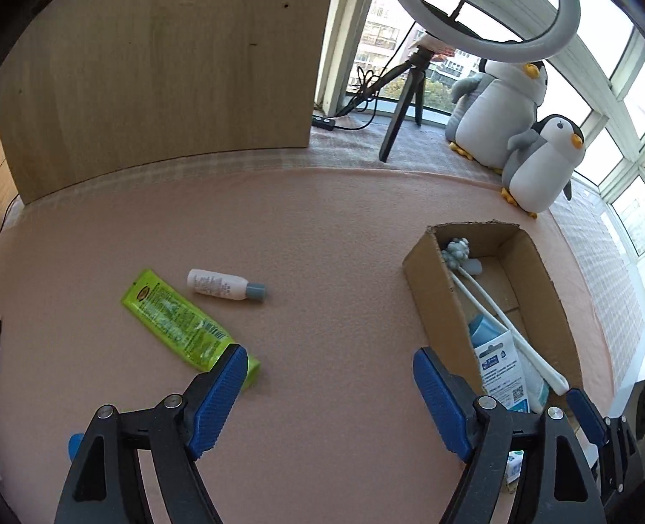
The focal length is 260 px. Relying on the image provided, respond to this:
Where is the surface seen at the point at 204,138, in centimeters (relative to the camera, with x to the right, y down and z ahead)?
(-16.5, -17.4, 31.2)

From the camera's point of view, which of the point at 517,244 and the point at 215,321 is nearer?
the point at 215,321

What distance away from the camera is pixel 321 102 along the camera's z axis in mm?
417

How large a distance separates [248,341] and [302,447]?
0.101m

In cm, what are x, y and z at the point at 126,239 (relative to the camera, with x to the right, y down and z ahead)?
(-22.5, -2.9, 23.9)

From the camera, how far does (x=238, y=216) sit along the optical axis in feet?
0.904

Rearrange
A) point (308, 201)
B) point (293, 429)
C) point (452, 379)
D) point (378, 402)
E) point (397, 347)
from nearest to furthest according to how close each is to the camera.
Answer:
point (452, 379) < point (293, 429) < point (378, 402) < point (397, 347) < point (308, 201)

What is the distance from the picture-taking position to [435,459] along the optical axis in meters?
0.173

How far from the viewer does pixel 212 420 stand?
0.229 feet

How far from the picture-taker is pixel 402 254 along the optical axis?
11.10 inches

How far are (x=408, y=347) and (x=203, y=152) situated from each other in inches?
14.25

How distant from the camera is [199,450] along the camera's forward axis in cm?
5.6

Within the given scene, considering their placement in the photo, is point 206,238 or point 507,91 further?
point 507,91

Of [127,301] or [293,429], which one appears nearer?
[293,429]

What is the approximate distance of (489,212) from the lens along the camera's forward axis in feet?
1.180

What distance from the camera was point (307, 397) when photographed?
0.194m

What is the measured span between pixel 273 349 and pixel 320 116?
15.48 inches

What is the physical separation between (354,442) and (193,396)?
0.540ft

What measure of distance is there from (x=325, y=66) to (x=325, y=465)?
0.531m

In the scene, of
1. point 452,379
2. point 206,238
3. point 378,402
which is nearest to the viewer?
point 452,379

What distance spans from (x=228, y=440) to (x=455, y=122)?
60.4 centimetres

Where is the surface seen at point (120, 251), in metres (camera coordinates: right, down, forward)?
(-0.227, -0.015, 0.230)

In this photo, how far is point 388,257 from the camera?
0.910 ft
